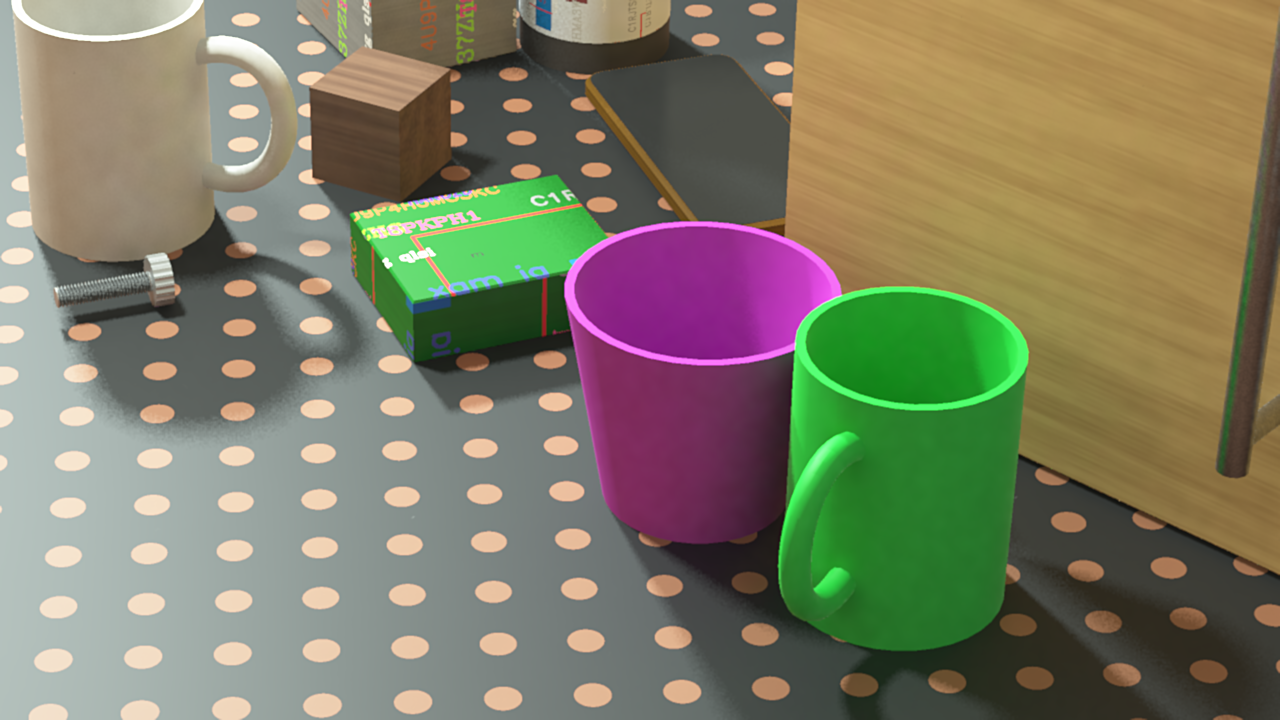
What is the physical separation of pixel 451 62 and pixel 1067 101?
0.389 metres

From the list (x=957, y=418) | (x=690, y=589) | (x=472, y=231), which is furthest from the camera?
(x=472, y=231)

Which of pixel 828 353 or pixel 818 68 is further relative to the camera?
pixel 818 68

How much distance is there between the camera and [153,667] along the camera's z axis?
3.414 ft

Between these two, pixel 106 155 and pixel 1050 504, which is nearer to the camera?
pixel 1050 504

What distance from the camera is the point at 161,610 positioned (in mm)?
1066

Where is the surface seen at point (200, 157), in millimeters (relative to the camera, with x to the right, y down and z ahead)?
(-167, -77, 1253)

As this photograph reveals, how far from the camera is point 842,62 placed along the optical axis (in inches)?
44.53

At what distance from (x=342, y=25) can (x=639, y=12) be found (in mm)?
126

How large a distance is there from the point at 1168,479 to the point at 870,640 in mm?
126

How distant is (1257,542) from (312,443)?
325 millimetres

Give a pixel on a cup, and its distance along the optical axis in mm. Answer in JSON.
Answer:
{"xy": [692, 415], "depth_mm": 1065}

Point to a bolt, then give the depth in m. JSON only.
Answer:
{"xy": [125, 285], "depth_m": 1.215}

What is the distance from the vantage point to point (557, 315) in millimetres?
1209

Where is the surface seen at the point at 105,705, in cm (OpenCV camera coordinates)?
(-16.6, 10.7, 102.4)

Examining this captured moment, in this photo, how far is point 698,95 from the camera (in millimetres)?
1358

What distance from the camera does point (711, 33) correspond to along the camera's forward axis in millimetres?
1425

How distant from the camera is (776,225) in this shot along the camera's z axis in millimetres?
1273

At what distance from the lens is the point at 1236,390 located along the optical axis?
102.7 cm
